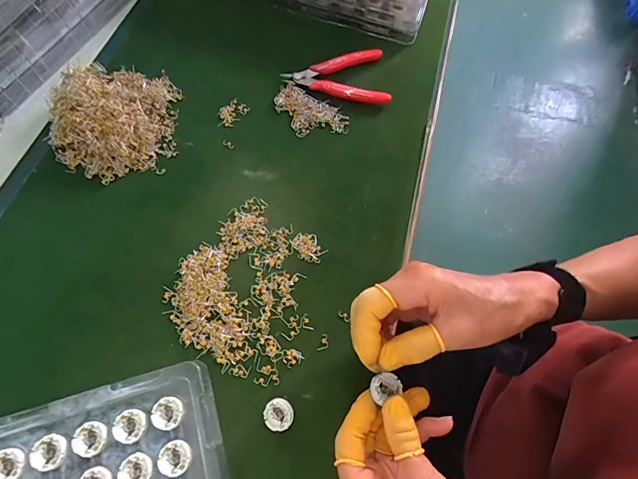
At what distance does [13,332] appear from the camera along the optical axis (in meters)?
0.314

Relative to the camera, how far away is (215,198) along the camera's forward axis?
1.227ft

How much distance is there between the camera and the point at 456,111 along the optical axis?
131.7 centimetres

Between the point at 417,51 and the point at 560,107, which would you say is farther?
the point at 560,107

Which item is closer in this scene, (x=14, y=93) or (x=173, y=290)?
(x=173, y=290)

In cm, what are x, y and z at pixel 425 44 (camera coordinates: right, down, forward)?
(13.7, -25.2, 48.5)

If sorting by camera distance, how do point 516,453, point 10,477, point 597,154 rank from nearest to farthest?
1. point 10,477
2. point 516,453
3. point 597,154

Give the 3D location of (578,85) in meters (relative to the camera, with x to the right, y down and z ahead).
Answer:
(0.975, -0.577, 1.407)

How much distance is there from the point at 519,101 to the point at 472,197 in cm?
46.1

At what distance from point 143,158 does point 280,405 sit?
0.896ft

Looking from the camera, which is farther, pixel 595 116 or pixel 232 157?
pixel 595 116

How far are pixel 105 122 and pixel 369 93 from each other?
272 millimetres

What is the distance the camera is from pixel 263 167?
0.392m

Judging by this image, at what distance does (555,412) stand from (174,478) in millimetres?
340

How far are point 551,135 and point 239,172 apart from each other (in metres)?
1.341

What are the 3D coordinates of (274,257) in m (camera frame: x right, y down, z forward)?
(-0.042, 0.017, 0.351)

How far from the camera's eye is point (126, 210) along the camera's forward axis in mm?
359

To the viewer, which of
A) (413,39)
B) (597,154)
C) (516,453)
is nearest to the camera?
(516,453)

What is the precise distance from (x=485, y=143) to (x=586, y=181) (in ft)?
1.154

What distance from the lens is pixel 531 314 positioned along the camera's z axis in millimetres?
265

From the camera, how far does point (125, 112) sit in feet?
1.208

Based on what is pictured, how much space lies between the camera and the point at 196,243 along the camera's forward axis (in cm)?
35.1

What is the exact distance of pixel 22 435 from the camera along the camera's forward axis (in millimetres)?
273
